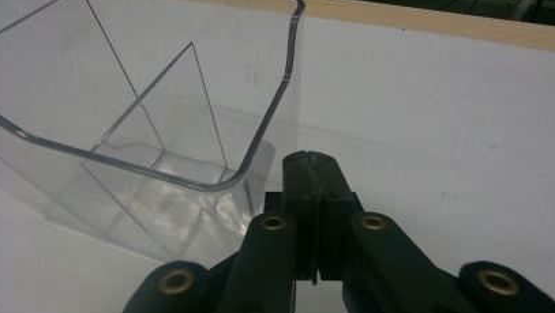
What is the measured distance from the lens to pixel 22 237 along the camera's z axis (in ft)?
0.51

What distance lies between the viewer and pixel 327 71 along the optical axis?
239mm

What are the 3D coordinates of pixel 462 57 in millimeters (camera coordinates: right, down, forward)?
(156, -83, 247)

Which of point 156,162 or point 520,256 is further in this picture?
point 156,162

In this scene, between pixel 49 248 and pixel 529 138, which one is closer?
pixel 49 248

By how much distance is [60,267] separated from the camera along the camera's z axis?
0.474 feet

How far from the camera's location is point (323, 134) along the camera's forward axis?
19.6 centimetres

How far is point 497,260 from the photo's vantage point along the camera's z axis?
0.14 meters

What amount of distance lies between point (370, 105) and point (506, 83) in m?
0.11

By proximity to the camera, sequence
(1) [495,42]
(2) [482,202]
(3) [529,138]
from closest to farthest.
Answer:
(2) [482,202] < (3) [529,138] < (1) [495,42]

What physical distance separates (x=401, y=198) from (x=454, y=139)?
0.06m

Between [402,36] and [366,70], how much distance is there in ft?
0.22

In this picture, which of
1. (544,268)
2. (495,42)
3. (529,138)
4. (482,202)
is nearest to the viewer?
(544,268)

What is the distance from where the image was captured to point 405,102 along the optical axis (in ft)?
0.70

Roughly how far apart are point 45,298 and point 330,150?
165 mm

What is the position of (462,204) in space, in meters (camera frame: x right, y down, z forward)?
(0.103, 0.027, 0.162)

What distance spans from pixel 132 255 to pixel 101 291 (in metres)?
0.02

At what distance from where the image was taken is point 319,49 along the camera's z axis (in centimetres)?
25.8

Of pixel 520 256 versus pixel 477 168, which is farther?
pixel 477 168

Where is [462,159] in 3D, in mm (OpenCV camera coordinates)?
(114, 2, 181)

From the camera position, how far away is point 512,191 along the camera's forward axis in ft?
0.55

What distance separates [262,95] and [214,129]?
0.04 meters

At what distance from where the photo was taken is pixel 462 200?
0.16m
